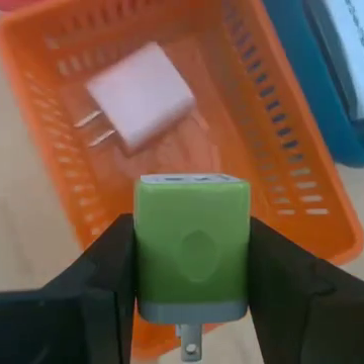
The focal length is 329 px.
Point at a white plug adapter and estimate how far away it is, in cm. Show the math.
Location: (141, 93)
Edge pixels: (108, 118), (175, 70)
Size in the image = sqrt((175 - 108)^2 + (118 - 70)^2) = 82 px
Physical size: about 4.3 cm
Depth = focal length * physical size / size in the image = 329 * 4.3 / 82 = 17.3 cm
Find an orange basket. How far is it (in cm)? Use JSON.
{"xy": [298, 173], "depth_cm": 17.3}
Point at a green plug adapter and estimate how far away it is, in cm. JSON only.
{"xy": [193, 248], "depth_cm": 9.0}
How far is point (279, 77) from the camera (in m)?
0.16
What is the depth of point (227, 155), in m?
0.20
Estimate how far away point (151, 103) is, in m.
0.17
